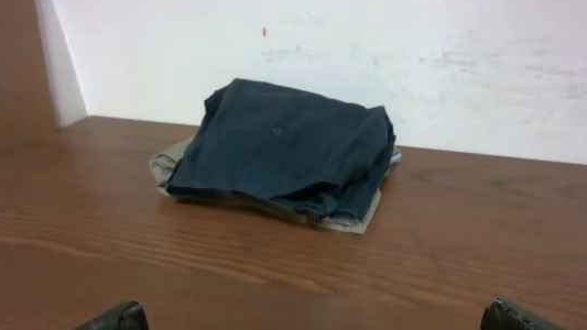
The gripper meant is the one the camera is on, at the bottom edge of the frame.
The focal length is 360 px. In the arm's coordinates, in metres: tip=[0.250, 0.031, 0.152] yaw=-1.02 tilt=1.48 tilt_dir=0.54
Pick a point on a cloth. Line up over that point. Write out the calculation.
Cloth: at (290, 146)
Going straight down, the gripper lands: below the image
Gap right in the image ≈ -0.025 m
Gap up in the image ≈ 0.337 m
Image right, in the arm's axes = (cos(yaw), sin(yaw)) = (cos(-1.02), sin(-1.02)) = (0.523, -0.852)
Image up, in the arm's axes = (-sin(yaw), cos(yaw)) = (0.852, 0.523)
Move = gap right · image right + gap up · image up = -0.025 · (0.523, -0.852) + 0.337 · (0.852, 0.523) = (0.274, 0.198) m
Goal = tip + move = (0.250, 0.031) + (0.274, 0.198) = (0.524, 0.229) m
Distance to move = √(0.274² + 0.198²) = 0.338 m
Already lined up (within 0.02 m)? 0.338 ≥ 0.02, so no
